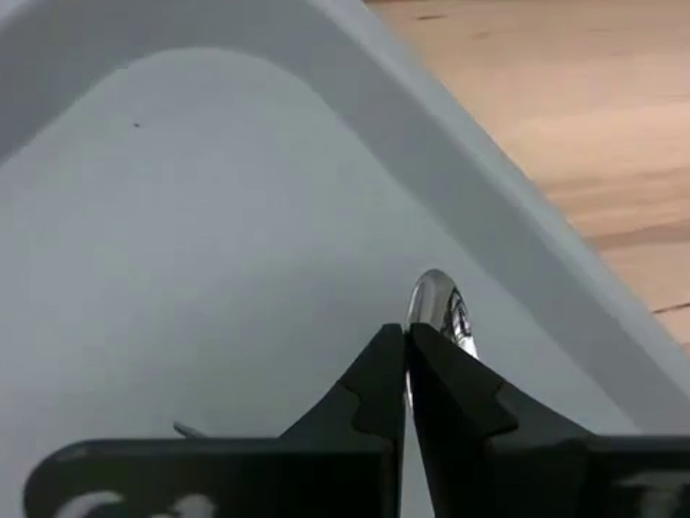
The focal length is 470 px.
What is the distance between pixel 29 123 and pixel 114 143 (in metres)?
0.02

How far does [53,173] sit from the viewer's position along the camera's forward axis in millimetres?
135

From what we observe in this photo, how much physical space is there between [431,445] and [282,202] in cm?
8.5

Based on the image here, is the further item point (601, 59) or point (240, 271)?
point (601, 59)

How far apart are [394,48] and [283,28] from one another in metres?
0.03

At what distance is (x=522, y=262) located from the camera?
0.14 metres

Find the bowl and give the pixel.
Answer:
(443, 305)

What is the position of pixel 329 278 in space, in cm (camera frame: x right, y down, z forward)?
(-0.4, 0.6, 14.4)

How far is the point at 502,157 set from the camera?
0.431 ft

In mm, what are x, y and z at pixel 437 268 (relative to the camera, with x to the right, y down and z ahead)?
(30, 3, 148)

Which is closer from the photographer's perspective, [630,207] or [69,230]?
[69,230]

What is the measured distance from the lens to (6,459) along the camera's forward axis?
130 mm

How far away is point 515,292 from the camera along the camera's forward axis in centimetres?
15.0

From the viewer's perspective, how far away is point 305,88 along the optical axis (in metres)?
0.14

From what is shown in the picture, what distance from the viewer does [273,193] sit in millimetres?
143

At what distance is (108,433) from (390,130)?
12.0 cm

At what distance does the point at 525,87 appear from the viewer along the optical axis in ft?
0.52

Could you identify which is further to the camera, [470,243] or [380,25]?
[470,243]
